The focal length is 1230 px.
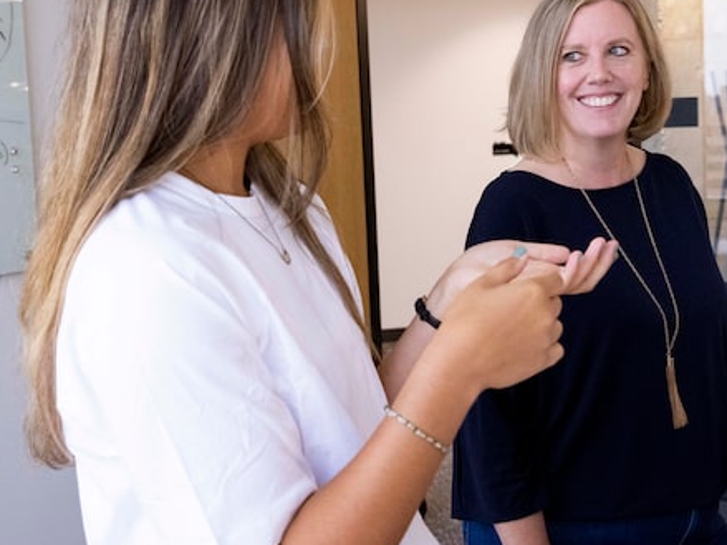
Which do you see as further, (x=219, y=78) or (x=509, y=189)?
(x=509, y=189)

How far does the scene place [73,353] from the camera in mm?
972

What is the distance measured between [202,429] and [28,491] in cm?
235

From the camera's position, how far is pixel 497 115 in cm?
754

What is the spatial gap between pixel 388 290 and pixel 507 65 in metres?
1.54

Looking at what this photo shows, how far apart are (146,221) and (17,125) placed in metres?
2.24

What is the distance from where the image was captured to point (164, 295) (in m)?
0.92

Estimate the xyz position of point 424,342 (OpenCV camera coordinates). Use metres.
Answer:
(0.07, 0.07, 1.30)

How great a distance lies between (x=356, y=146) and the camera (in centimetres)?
433

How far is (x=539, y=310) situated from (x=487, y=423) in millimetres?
575

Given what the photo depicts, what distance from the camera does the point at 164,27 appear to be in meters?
0.99

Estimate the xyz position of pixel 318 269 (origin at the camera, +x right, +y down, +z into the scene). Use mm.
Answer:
(-41, -3, 1148)

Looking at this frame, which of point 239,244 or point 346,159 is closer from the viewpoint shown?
point 239,244

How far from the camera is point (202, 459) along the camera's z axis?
0.91 m

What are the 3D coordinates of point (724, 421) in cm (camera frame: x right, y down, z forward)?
(50, 21, 167)

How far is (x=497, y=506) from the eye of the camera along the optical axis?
1560 millimetres

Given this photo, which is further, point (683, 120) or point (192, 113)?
point (683, 120)

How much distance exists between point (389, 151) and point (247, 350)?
6.56m

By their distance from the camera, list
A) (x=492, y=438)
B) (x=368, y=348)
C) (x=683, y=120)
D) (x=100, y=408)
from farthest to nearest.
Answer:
(x=683, y=120) > (x=492, y=438) > (x=368, y=348) > (x=100, y=408)

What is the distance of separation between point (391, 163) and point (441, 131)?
1.17 ft

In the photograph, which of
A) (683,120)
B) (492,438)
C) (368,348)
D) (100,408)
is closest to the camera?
(100,408)

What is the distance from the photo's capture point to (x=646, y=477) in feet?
5.18

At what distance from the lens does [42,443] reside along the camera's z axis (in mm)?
1113
